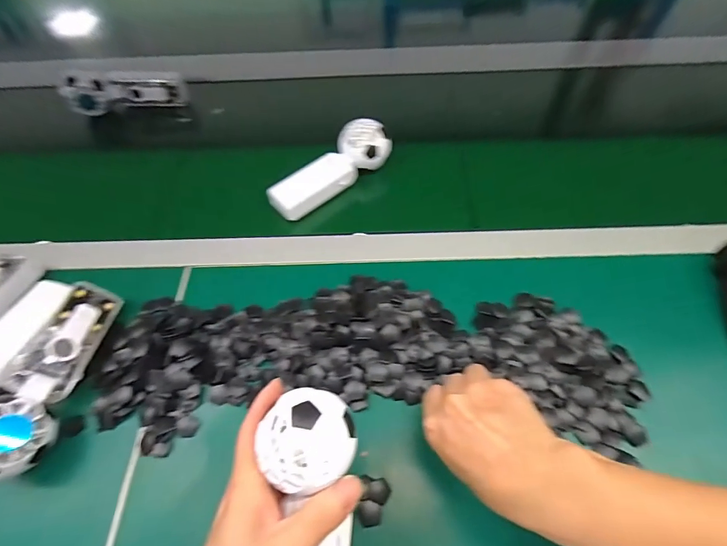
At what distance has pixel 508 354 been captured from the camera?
1.214 ft

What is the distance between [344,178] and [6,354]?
1.281 feet

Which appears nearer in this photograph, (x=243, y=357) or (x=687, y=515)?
(x=687, y=515)

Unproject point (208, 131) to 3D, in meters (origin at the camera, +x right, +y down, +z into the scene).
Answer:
(-0.277, -0.253, 0.698)

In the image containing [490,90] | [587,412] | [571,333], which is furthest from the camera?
[490,90]

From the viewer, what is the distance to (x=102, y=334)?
15.21 inches

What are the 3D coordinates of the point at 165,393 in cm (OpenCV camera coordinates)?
(-18.5, 11.3, 36.1)

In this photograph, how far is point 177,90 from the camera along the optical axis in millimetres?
621

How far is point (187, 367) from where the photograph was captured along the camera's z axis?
1.200 feet

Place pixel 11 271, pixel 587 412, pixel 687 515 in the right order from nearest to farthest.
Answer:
pixel 687 515
pixel 587 412
pixel 11 271

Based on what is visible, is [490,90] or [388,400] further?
[490,90]

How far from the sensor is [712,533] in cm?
18.8

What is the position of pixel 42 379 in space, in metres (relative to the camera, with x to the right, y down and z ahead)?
(-0.287, 0.096, 0.345)

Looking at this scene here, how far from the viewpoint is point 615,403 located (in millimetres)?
343

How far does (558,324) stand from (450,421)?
0.595 feet

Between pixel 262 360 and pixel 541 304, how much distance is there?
0.937 ft

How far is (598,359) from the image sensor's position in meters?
0.37

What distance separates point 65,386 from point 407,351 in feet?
1.03

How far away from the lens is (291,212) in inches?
18.60

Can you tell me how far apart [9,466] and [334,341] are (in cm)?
27.1

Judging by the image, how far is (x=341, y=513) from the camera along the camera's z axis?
228mm

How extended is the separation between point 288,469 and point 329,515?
0.120 feet

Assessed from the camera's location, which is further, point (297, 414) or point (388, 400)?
point (388, 400)
